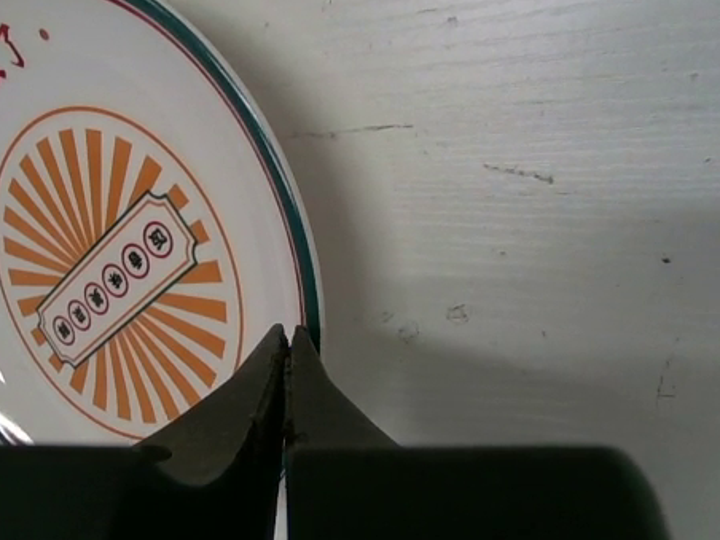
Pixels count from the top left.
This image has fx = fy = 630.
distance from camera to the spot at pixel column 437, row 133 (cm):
15.4
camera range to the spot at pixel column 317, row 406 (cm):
9.4
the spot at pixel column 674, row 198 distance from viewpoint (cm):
13.8
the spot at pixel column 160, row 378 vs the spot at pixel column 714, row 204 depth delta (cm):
7.7
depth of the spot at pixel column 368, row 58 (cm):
15.5
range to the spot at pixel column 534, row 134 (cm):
14.5
